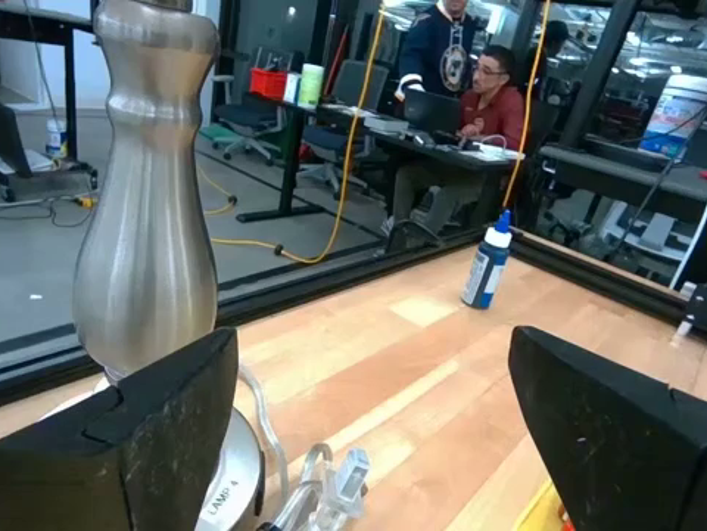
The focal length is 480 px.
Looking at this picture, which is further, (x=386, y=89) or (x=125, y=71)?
(x=386, y=89)

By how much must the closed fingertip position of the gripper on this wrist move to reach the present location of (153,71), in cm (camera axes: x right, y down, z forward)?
(-6.7, -8.0, 3.5)

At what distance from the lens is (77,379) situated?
32.4 cm

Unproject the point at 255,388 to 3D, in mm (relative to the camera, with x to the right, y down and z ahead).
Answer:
(-74, 92, 353)

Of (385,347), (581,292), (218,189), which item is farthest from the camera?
(218,189)

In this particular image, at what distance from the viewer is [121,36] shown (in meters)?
0.138

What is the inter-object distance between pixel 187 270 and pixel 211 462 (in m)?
0.094

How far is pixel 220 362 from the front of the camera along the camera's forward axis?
92 millimetres

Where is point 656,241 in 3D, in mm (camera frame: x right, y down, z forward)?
(1473, -118, 2374)

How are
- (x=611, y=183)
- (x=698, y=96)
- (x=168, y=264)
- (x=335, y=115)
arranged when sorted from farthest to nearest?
(x=335, y=115)
(x=698, y=96)
(x=611, y=183)
(x=168, y=264)

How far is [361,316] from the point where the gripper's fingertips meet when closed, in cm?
38.8

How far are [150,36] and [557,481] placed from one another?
0.154 meters

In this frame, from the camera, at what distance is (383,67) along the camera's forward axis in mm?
2481

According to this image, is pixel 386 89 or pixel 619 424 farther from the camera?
pixel 386 89

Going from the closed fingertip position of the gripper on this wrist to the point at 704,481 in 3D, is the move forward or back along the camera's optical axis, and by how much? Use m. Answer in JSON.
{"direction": "back", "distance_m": 0.053}

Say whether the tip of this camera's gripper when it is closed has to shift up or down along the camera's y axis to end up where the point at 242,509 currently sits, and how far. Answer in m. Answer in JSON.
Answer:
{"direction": "down", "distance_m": 0.093}

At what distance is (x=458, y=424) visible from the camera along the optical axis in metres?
0.375

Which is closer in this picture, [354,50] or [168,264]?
[168,264]

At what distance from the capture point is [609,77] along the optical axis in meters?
1.077

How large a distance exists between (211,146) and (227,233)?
180.8 cm

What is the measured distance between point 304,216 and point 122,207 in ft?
9.660

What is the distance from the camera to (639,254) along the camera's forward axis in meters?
2.427

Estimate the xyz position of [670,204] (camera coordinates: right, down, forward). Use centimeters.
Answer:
(63.0, -12.1, 96.9)

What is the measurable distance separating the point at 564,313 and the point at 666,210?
20.83 inches

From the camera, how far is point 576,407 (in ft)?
0.268

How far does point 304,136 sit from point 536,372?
3.041m

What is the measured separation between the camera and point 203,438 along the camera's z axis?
0.085m
